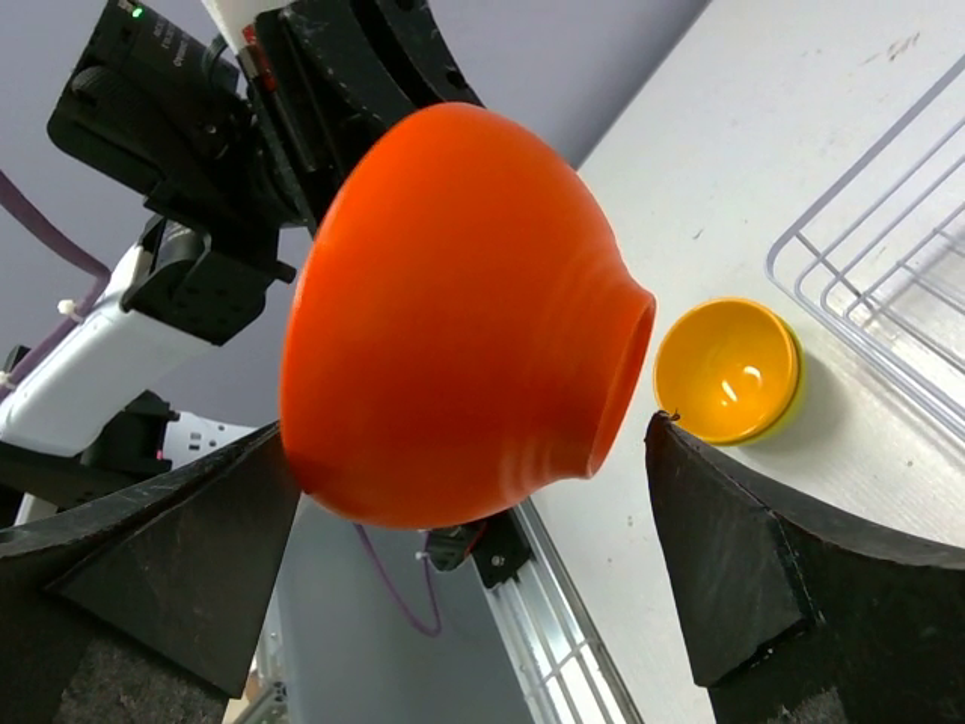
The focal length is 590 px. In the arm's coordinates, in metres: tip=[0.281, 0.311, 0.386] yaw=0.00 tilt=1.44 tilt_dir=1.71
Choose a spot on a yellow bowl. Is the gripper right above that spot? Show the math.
Yellow bowl: pixel (729, 365)
Going straight down, the gripper lands at: (905, 584)
Gap right in the image ≈ -0.069 m
Gap up in the image ≈ 0.172 m
Image right, in the arm's axes = (cos(yaw), sin(yaw)) = (cos(0.00), sin(0.00)) = (1.000, 0.000)
Image up, in the arm's axes = (-sin(yaw), cos(yaw)) = (0.000, 1.000)
Move = gap right * image right + gap up * image up = -0.069 * (1.000, 0.000) + 0.172 * (0.000, 1.000) = (-0.069, 0.172) m
New position = tip + move = (0.281, 0.311) + (-0.069, 0.172) = (0.212, 0.483) m
Length of the move = sqrt((-0.069)^2 + 0.172^2) = 0.185 m
Lined up (within 0.02 m)? 0.185 >= 0.02, so no
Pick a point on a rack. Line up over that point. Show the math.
Rack: pixel (869, 260)
Going straight down, the gripper lands at: (905, 584)
Gap right in the image ≈ 0.045 m (measured in the arm's xy plane; from this camera angle, the point appears left of the landing spot)
Gap up in the image ≈ 0.232 m
Image right, in the arm's axes = (cos(yaw), sin(yaw)) = (cos(0.00), sin(0.00)) = (1.000, 0.000)
Image up, in the arm's axes = (-sin(yaw), cos(yaw)) = (0.000, 1.000)
Move = gap right * image right + gap up * image up = 0.045 * (1.000, 0.000) + 0.232 * (0.000, 1.000) = (0.045, 0.232) m
New position = tip + move = (0.281, 0.311) + (0.045, 0.232) = (0.326, 0.543) m
Length of the move = sqrt(0.045^2 + 0.232^2) = 0.236 m
Lined up to begin with (within 0.02 m)? 0.236 >= 0.02, so no
